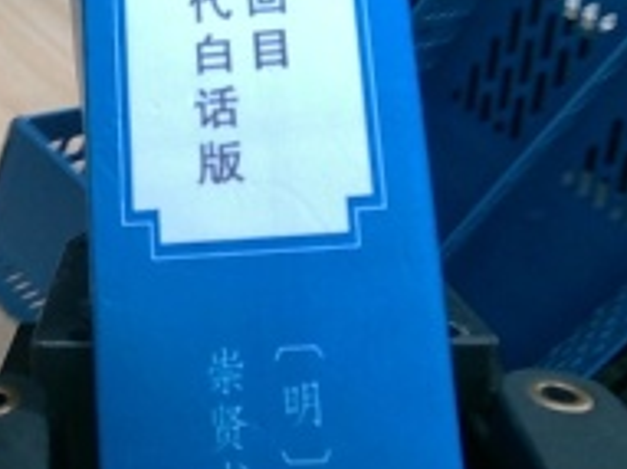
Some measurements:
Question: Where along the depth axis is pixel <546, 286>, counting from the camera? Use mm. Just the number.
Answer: 457

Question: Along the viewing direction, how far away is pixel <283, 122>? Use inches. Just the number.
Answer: 2.8

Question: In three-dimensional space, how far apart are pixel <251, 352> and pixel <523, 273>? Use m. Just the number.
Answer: 0.412

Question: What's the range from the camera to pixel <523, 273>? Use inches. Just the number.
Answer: 18.1

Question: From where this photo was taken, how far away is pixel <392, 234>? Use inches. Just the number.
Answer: 2.8

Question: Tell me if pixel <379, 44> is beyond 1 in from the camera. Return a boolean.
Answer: True

